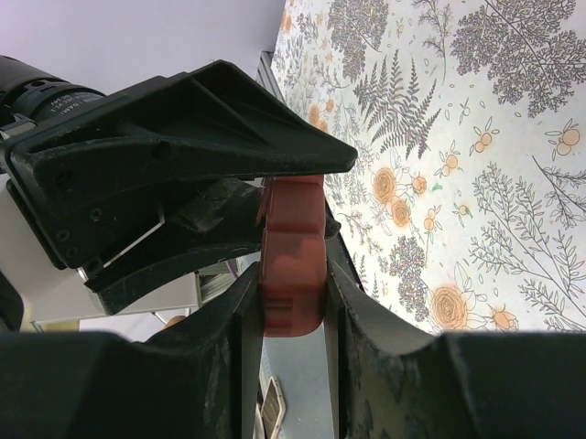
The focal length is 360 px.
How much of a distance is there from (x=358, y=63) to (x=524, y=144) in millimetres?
252

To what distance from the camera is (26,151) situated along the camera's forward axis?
0.357ft

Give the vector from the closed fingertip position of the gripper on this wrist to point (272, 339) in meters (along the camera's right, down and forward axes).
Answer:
(-0.052, 0.238, 0.642)

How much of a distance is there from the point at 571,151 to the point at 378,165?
0.667 ft

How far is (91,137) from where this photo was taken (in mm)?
125

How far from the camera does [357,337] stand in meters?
0.071

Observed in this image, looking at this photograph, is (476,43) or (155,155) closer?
(155,155)

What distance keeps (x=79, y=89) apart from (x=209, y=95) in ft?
0.240

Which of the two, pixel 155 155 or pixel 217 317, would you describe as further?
pixel 155 155

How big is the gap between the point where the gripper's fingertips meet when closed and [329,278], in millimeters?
32

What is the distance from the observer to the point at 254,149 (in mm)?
144

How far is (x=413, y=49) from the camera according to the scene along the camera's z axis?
34.5cm

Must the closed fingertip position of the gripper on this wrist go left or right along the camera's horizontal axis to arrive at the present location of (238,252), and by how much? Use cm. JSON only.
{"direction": "left", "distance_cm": 2.8}

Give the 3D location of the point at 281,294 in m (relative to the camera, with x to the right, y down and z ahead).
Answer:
(-0.005, 0.024, 0.121)

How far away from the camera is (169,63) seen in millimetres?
768

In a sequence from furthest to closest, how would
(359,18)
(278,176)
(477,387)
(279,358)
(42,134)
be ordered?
1. (279,358)
2. (359,18)
3. (278,176)
4. (42,134)
5. (477,387)

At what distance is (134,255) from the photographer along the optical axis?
169mm

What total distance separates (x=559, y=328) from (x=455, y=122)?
0.567 ft

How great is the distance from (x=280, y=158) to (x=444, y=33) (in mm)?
251

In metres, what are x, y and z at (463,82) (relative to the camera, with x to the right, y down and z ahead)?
(0.136, -0.115, 0.290)

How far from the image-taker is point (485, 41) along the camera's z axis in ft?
0.886

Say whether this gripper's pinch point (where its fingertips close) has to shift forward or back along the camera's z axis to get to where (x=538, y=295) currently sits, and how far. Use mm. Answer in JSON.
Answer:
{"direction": "forward", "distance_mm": 90}

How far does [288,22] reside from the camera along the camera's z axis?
648mm

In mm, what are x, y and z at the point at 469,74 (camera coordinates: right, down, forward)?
(139, -120, 285)

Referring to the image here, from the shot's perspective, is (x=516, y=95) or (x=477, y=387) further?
(x=516, y=95)

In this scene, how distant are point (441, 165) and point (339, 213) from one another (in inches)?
7.68

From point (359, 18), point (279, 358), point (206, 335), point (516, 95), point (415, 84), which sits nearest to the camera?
point (206, 335)
